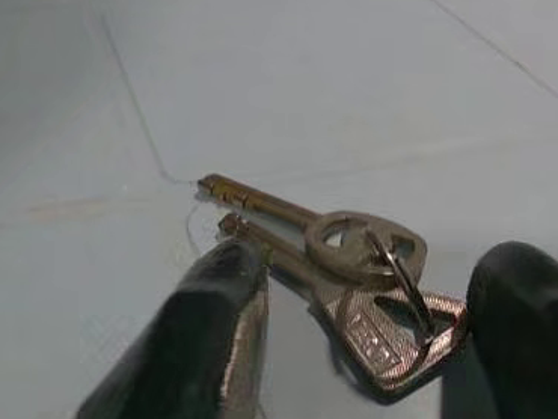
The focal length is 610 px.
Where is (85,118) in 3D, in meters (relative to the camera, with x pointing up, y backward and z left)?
(0.023, -0.157, 0.048)

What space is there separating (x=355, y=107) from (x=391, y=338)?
73 mm

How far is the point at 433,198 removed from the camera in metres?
0.127

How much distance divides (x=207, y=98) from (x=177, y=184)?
0.116 feet

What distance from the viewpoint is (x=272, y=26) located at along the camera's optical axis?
0.191 m

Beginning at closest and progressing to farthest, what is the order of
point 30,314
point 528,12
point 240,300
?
point 240,300
point 30,314
point 528,12

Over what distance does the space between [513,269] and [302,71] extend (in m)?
0.092

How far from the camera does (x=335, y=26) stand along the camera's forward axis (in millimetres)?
190

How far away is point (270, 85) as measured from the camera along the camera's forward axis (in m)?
0.165

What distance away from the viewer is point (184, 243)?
4.79 inches

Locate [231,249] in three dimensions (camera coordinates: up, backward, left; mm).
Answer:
(-7, -113, 9)

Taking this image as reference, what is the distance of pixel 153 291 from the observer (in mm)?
113

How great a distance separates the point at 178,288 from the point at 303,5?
0.137 metres

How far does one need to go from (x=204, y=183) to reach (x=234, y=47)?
6.3cm

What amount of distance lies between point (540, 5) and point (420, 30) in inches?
1.78

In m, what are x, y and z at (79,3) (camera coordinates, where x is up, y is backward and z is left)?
(0.068, -0.209, 0.065)

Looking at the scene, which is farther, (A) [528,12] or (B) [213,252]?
(A) [528,12]

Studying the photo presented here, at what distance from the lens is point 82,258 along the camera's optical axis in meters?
0.120

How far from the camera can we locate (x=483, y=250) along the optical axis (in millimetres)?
114

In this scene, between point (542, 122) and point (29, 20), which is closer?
point (542, 122)

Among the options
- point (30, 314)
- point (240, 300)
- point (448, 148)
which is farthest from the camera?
point (448, 148)

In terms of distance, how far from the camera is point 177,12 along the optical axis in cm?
20.0

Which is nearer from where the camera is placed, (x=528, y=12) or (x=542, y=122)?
(x=542, y=122)
